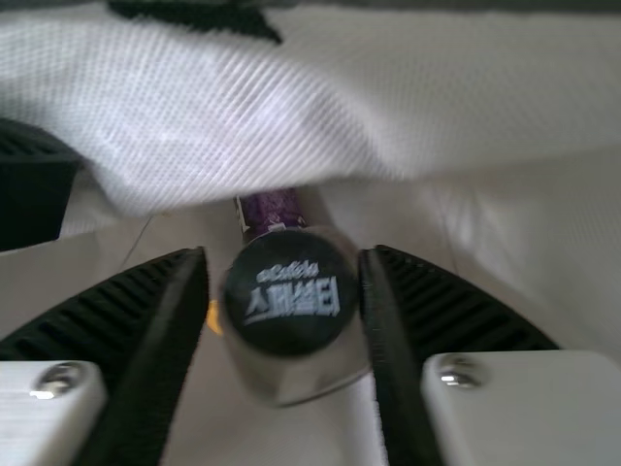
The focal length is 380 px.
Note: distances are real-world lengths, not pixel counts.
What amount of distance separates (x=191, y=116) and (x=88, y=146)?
28 mm

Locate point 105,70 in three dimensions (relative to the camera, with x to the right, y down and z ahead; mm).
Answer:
(-39, -30, 71)

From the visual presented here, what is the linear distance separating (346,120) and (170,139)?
0.122 ft

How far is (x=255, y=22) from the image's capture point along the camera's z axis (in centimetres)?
6.1

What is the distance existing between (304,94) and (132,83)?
0.03 m

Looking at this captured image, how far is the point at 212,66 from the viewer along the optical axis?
6.6 cm

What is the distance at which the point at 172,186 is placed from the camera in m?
0.09

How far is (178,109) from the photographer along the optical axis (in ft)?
0.24

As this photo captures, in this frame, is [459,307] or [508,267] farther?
[508,267]

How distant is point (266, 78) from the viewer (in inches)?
2.60

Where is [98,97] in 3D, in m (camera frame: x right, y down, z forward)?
(-0.043, -0.027, 0.076)

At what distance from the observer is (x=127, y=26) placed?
0.208ft

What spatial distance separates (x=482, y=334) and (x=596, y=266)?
229 mm

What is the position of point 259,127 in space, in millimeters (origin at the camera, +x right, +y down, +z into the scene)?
(-10, -20, 73)

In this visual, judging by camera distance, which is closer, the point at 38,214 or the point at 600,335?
the point at 38,214

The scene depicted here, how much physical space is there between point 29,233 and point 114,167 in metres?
0.02

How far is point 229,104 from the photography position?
71mm

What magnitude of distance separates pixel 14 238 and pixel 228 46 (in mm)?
64

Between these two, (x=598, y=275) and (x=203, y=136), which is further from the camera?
(x=598, y=275)

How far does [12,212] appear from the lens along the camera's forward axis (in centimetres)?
8.0

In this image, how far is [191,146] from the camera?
0.08 meters

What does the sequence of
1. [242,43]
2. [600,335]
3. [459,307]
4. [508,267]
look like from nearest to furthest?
[242,43] < [459,307] < [600,335] < [508,267]

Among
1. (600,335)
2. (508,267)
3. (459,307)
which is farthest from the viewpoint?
(508,267)
